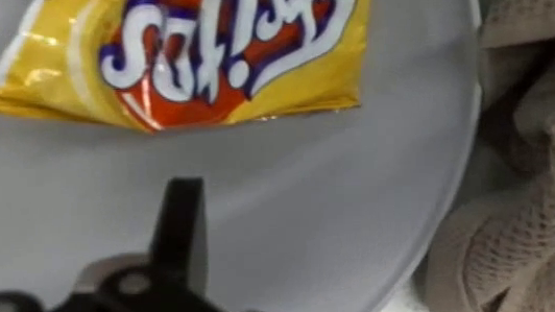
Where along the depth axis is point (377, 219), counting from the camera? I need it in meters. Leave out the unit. 0.286
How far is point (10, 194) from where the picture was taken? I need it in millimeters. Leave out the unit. 253
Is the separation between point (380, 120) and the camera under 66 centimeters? Yes.
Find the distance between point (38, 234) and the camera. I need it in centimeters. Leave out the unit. 26.3
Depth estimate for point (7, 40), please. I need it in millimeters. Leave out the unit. 227
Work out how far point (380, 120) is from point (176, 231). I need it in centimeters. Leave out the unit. 14.3
